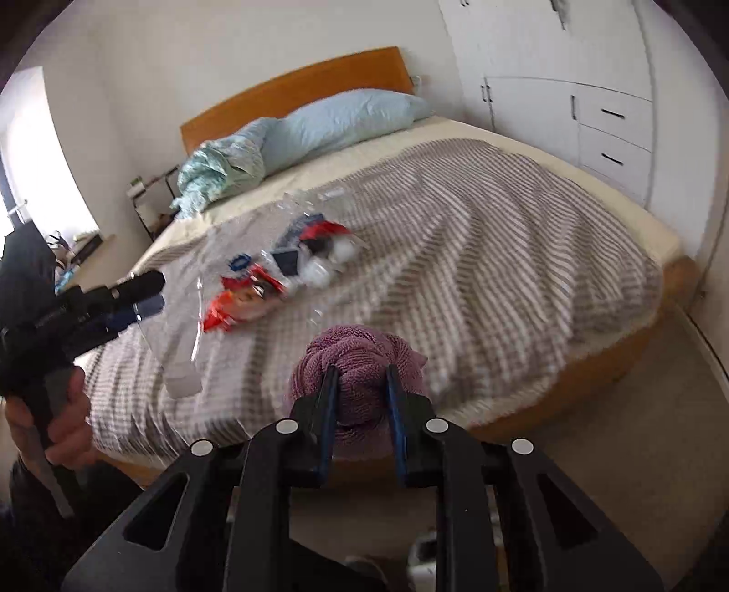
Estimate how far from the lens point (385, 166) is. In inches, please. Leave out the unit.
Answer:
33.1
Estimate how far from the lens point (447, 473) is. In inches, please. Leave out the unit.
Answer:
2.2
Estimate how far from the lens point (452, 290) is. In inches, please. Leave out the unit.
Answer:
13.8
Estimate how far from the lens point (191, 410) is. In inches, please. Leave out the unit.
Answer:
12.6
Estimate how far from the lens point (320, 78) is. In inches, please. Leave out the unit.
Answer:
58.1
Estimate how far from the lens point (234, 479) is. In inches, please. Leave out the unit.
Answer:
2.4
